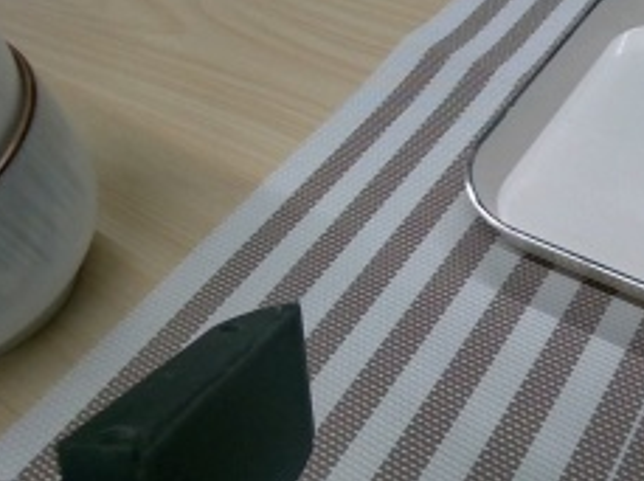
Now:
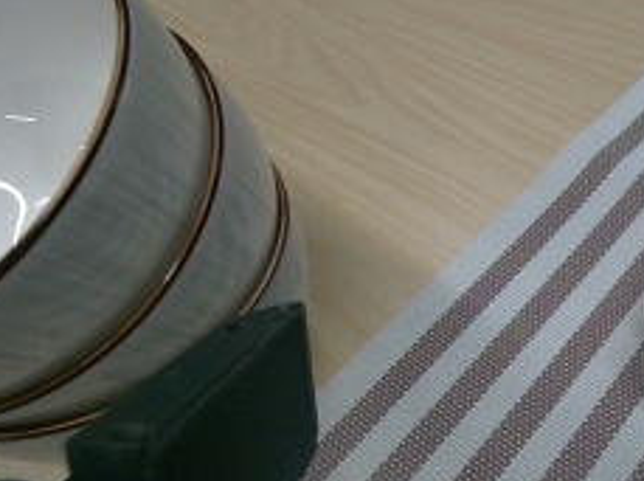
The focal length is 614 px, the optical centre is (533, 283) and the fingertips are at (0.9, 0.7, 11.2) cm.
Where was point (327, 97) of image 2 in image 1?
[146, 28]
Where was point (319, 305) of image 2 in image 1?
[135, 228]
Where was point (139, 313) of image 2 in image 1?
out of view
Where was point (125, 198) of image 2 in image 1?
out of view
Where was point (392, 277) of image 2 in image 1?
[214, 191]
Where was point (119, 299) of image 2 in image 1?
out of view
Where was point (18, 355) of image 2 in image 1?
out of view
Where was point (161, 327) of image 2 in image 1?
out of view
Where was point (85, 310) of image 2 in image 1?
out of view
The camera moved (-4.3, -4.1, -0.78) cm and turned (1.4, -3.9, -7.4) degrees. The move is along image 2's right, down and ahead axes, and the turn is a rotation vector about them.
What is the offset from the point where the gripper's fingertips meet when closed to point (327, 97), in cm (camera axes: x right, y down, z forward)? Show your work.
Match in image 1: (146, 28)
Lens distortion: small
Without the rotation = (146, 28) rotated by (-1.4, 3.9, 7.4) degrees = (238, 12)
Shift in x = 238 - 327 = -89 px
Pixels from centre = 238 - 533 = -295 px
Depth = (focal length · move right - pixels from centre · move ahead) / shift = (614 · (-4.3) - (-295) · (-0.78)) / (-89) = (-2640.2 - 230.1) / (-89) = -2870.3 / (-89) = 32.3 cm
Right of the camera = (x - centre x) · depth / focal length = (327 - 533) · 32.3 / 614 = -10.8 cm
Down from the camera = (y - centre y) · depth / focal length = (97 - 283) · 32.3 / 614 = -9.8 cm
From the fingertips = (right, down, depth) - fingertips = (-10.8, -9.8, 32.3) - (0.9, 0.7, 11.2) = (-11.7, -10.5, 21.1) cm
Between the fingers? no
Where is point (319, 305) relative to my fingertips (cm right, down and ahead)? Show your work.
Match in image 1: (135, 228)
Lens distortion: small
Without the rotation = (135, 228) rotated by (-1.4, 3.9, 7.4) degrees = (202, 199)
Shift in x = 202 - 319 = -117 px
Pixels from centre = 202 - 533 = -331 px
Depth = (focal length · move right - pixels from centre · move ahead) / shift = (614 · (-4.3) - (-331) · (-0.78)) / (-117) = (-2640.2 - 258.18) / (-117) = -2898.38 / (-117) = 24.8 cm
Right of the camera = (x - centre x) · depth / focal length = (319 - 533) · 24.8 / 614 = -8.6 cm
Down from the camera = (y - centre y) · depth / focal length = (305 - 283) · 24.8 / 614 = 0.9 cm
From the fingertips = (right, down, depth) - fingertips = (-8.6, 0.9, 24.8) - (0.9, 0.7, 11.2) = (-9.5, 0.2, 13.6) cm
Between the fingers? no
